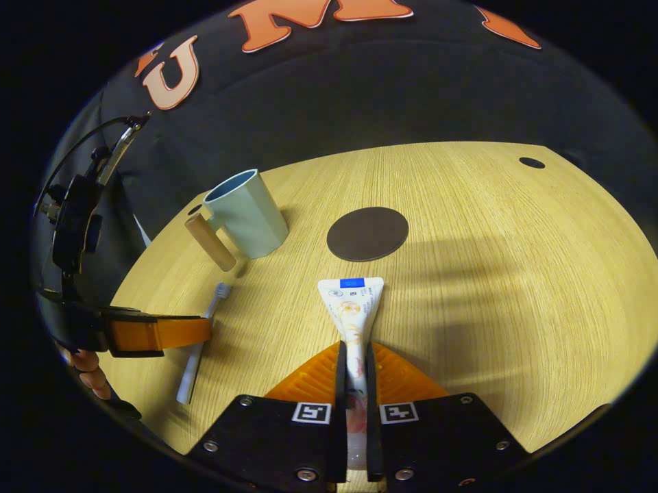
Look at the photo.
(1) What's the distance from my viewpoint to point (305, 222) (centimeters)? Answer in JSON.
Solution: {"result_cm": 27.4}
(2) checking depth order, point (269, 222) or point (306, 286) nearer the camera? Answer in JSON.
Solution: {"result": "point (306, 286)"}
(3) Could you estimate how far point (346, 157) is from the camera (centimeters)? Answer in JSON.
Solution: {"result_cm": 42.2}
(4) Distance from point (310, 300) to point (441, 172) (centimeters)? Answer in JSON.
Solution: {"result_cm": 26.6}
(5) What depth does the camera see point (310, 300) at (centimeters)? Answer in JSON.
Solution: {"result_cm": 18.0}
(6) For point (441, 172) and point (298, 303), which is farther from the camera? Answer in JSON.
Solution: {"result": "point (441, 172)"}
